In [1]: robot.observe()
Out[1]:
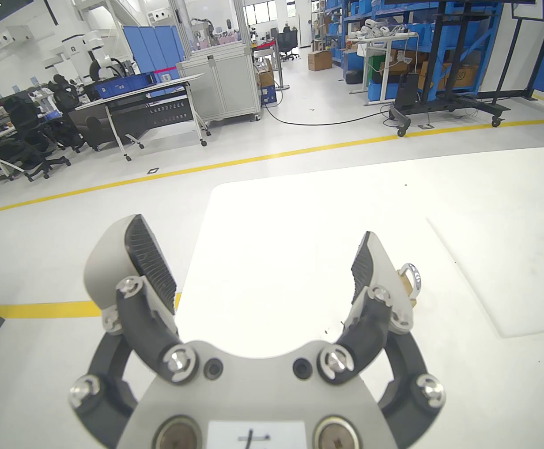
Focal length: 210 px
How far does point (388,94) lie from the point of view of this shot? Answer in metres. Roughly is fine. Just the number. 2.8
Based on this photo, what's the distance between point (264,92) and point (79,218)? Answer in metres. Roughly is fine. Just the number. 3.3
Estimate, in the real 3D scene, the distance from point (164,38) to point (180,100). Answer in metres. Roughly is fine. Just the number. 5.0
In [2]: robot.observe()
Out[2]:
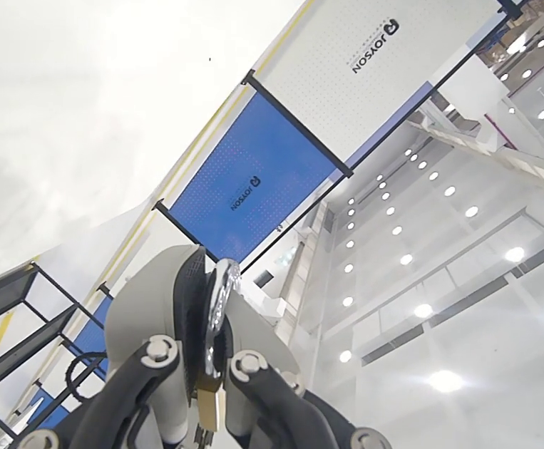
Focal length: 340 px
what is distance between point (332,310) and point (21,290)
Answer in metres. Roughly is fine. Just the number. 10.2
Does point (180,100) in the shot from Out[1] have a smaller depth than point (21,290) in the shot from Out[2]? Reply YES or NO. NO
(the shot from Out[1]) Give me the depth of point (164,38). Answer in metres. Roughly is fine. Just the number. 5.3
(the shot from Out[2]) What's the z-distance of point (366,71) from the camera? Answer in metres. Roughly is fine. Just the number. 2.8
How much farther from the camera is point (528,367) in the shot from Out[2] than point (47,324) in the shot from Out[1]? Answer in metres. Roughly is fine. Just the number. 6.6
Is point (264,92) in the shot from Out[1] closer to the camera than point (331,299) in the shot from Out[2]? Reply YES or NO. YES
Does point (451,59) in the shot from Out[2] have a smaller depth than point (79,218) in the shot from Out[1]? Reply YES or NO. NO
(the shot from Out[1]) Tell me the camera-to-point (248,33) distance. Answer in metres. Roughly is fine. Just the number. 2.5
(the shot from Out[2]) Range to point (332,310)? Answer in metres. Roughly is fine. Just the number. 11.2
